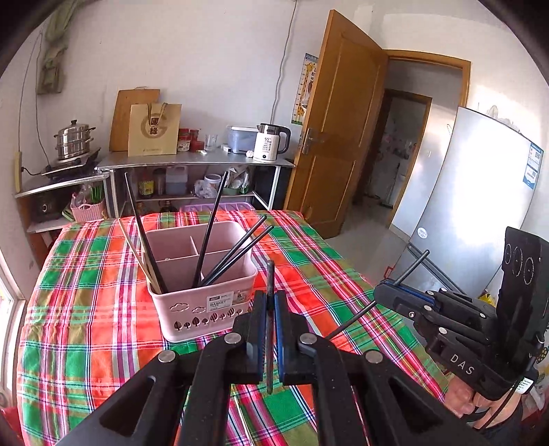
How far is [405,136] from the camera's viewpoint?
3007 mm

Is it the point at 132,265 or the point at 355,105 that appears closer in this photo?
the point at 132,265

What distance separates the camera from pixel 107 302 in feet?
0.878

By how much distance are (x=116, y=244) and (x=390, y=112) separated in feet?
12.554

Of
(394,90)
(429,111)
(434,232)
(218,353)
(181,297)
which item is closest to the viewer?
(218,353)

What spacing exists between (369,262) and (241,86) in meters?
1.901

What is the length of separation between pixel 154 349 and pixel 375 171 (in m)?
3.704

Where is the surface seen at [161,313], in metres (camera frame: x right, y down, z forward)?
(-0.144, 0.112, 0.225)

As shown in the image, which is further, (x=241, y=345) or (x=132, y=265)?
(x=132, y=265)

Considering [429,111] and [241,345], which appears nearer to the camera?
[241,345]

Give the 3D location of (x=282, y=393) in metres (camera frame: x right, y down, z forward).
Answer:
(0.013, 0.231, 0.222)

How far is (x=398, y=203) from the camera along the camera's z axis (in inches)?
102.07

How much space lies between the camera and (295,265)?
1.586 ft

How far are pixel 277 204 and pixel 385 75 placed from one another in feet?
5.083

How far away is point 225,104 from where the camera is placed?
4.458 ft

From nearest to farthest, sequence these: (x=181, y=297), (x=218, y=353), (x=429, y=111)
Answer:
(x=218, y=353) → (x=181, y=297) → (x=429, y=111)

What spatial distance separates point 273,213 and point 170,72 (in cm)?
128.2

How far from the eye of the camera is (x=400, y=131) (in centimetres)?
301.5

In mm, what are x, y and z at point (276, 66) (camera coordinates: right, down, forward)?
(19, -1237, 1346)

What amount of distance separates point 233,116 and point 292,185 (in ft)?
2.262

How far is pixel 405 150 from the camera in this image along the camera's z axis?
10.588 ft

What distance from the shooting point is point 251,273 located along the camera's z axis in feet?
0.966

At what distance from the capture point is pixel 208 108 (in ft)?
4.329
